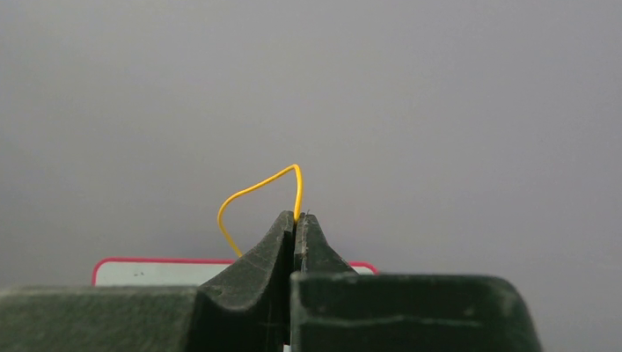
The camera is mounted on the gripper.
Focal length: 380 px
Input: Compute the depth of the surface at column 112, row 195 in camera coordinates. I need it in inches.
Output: 24.2
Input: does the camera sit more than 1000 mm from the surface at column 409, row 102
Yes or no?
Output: No.
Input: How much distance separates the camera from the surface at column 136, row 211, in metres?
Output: 0.619
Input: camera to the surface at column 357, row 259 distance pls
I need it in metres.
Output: 0.578
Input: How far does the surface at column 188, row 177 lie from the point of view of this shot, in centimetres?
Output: 56.6
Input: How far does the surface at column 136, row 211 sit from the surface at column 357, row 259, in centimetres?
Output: 36.2
